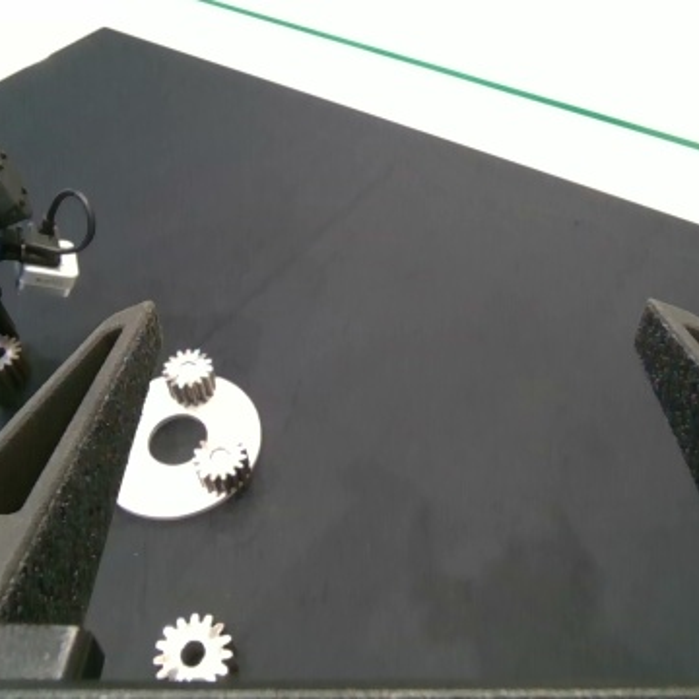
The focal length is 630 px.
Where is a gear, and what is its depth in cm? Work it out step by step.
Position in the image: (197, 647)
Edge pixels: (156, 647), (232, 647)
Apparent size = 232 - 156 = 76 px
Real size ≈ 5.0 cm
Distance = focal length · real size / apparent size = 630 · 5.0 / 76 = 41.4 cm
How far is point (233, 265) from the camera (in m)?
0.669
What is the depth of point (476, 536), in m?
0.477
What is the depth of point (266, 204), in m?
0.732
